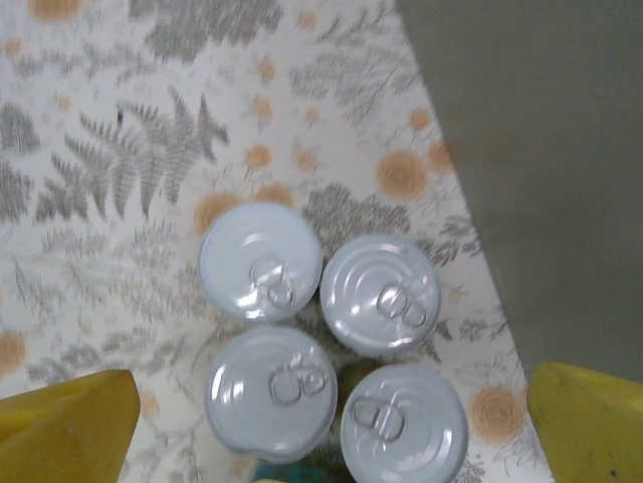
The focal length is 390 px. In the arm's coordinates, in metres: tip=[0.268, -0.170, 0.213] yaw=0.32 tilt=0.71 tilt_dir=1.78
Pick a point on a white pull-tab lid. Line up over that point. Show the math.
White pull-tab lid: pixel (259, 256)
Where the gripper would land: (308, 360)
Error right in the image ≈ -0.030 m
Error up in the image ≈ 0.060 m
Image right, in the arm's axes = (cos(yaw), sin(yaw)) = (cos(0.32), sin(0.32)) = (0.949, 0.315)
Image up, in the arm's axes = (-sin(yaw), cos(yaw)) = (-0.315, 0.949)
Move = error right × image right + error up × image up = -0.030 × (0.949, 0.315) + 0.060 × (-0.315, 0.949) = (-0.047, 0.047) m
Target = tip + move = (0.268, -0.170) + (-0.047, 0.047) = (0.221, -0.123) m
Distance to move = √((-0.047)² + 0.047²) = 0.066 m
Lined up before the move (within 0.02 m)? 0.066 ≥ 0.02, so no
